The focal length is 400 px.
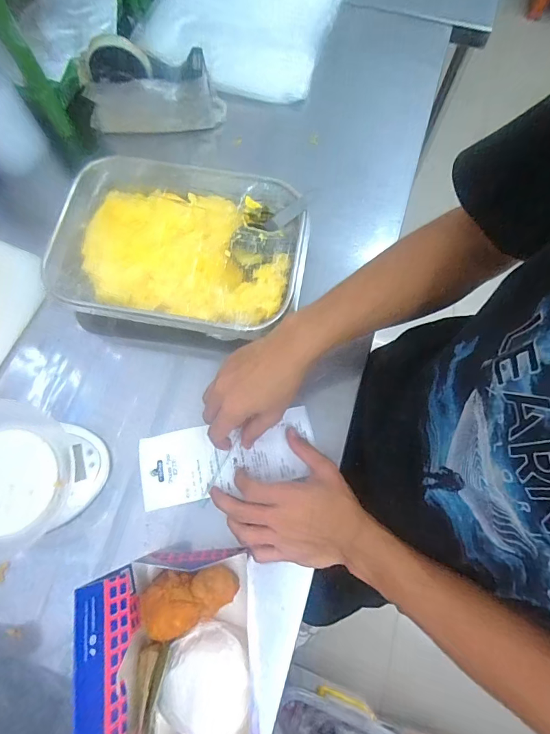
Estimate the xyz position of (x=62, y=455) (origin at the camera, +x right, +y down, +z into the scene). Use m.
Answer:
(-0.229, 0.096, 0.429)

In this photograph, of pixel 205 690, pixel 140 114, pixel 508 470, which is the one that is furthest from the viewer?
pixel 140 114

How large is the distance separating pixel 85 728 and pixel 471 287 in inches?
18.16

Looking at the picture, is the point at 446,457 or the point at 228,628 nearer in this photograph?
the point at 446,457

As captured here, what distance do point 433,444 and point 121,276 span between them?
399 mm

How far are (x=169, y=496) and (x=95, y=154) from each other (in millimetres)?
538

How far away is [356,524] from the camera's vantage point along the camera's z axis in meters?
0.390

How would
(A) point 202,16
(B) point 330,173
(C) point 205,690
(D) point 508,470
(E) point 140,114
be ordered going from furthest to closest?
(B) point 330,173 → (A) point 202,16 → (E) point 140,114 → (C) point 205,690 → (D) point 508,470

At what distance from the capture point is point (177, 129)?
1.962ft

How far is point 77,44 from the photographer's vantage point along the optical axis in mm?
563

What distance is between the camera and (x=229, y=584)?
377 millimetres

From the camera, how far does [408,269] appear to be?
1.234ft

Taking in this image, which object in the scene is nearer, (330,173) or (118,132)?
(118,132)

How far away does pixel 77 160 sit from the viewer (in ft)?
2.044

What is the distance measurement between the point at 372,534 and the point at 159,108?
2.029 ft

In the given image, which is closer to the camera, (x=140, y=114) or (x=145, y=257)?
(x=145, y=257)

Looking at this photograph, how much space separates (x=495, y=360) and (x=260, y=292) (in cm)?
26.6

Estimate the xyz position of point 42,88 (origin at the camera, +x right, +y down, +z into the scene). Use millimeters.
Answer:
(-314, -376, 536)

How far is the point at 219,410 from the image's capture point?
0.384m

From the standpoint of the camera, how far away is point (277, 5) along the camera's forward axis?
25.72 inches

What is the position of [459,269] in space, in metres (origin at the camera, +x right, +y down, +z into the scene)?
(0.170, -0.090, 0.368)

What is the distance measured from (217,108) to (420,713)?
1.386 meters

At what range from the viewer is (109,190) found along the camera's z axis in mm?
506
